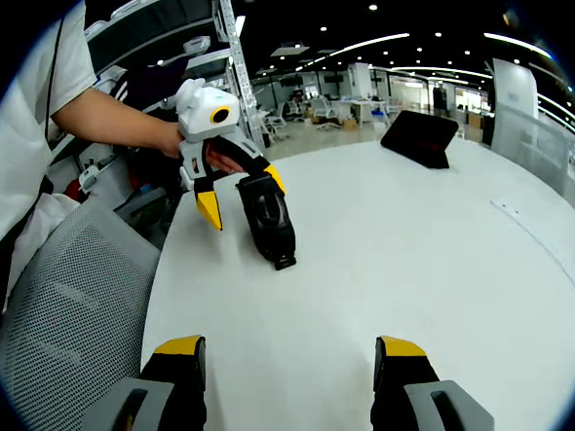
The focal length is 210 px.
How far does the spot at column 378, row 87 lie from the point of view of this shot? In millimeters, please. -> Estimated at 4542 millimeters.
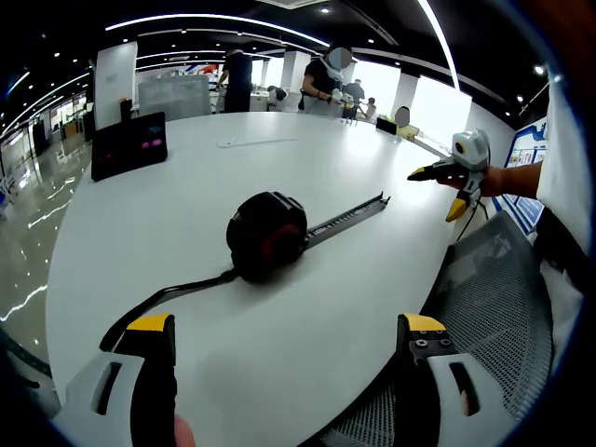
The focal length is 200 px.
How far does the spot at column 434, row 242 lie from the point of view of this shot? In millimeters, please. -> Estimated at 325 millimeters.
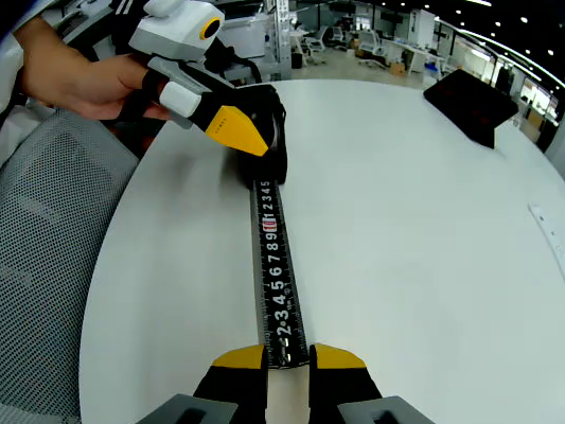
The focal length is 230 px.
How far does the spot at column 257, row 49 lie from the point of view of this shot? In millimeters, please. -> Estimated at 1062 millimeters.
